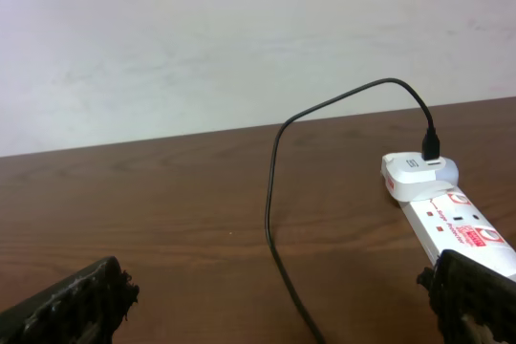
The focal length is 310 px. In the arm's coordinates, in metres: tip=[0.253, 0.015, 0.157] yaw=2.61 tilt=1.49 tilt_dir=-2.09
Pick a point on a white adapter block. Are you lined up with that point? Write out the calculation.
White adapter block: pixel (450, 225)
Spot straight below the gripper: below the picture
Error right in the picture: about 0.151 m
Error up in the picture: about 0.170 m
Picture right, in the arm's axes = (cos(yaw), sin(yaw)) = (cos(2.61), sin(2.61)) = (-0.862, 0.507)
Picture up, in the arm's axes = (-sin(yaw), cos(yaw)) = (-0.507, -0.862)
Move = error right * picture right + error up * picture up = 0.151 * (-0.862, 0.507) + 0.170 * (-0.507, -0.862) = (-0.216, -0.070) m
Goal = tip + move = (0.253, 0.015) + (-0.216, -0.070) = (0.037, -0.055) m
Length of the move = sqrt((-0.216)^2 + (-0.070)^2) = 0.227 m
Lined up (within 0.02 m)? 0.227 >= 0.02, so no
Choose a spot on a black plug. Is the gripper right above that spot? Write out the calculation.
Black plug: pixel (431, 144)
Spot straight below the gripper: below the picture
Error right in the picture: about 0.157 m
Error up in the picture: about 0.240 m
Picture right, in the arm's axes = (cos(yaw), sin(yaw)) = (cos(2.61), sin(2.61)) = (-0.862, 0.507)
Picture up, in the arm's axes = (-sin(yaw), cos(yaw)) = (-0.507, -0.862)
Move = error right * picture right + error up * picture up = 0.157 * (-0.862, 0.507) + 0.240 * (-0.507, -0.862) = (-0.257, -0.127) m
Goal = tip + move = (0.253, 0.015) + (-0.257, -0.127) = (-0.004, -0.112) m
Length of the move = sqrt((-0.257)^2 + (-0.127)^2) = 0.287 m
Lined up (within 0.02 m)? 0.287 >= 0.02, so no
